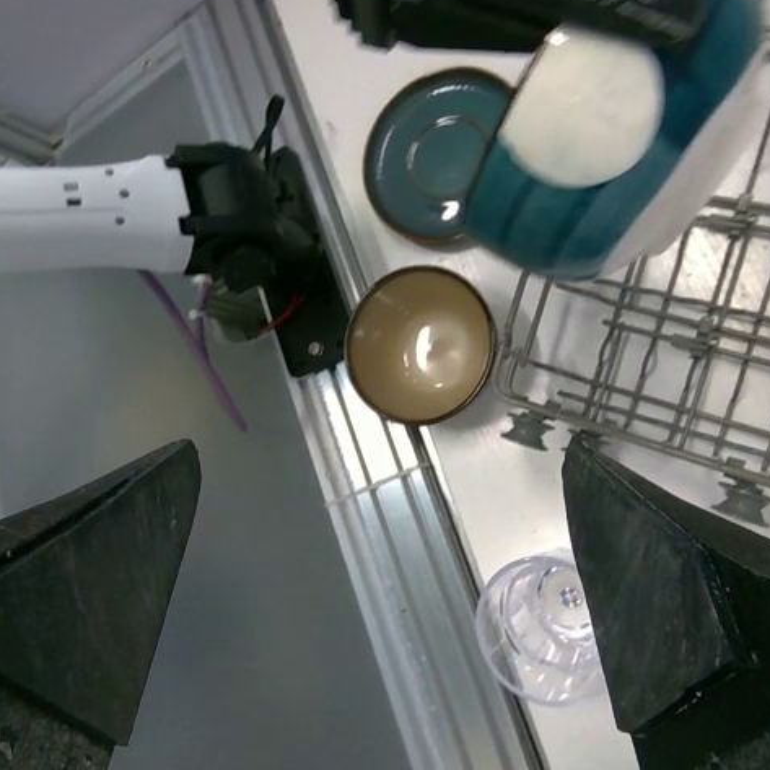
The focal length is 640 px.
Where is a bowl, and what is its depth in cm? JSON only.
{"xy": [422, 334], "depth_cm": 48.6}
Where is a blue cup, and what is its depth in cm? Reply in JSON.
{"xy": [580, 196], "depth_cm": 17.7}
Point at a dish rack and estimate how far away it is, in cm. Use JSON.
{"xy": [743, 354], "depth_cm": 41.0}
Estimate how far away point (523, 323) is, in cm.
47.6
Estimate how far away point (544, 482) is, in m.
0.460
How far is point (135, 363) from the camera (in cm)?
62.8
